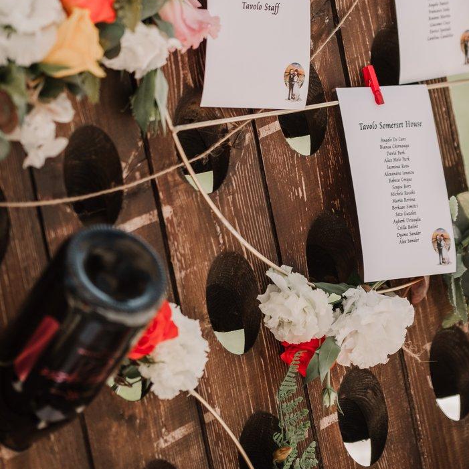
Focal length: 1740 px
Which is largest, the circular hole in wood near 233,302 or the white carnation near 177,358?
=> the circular hole in wood
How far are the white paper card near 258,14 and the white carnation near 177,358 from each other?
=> ~0.33 meters
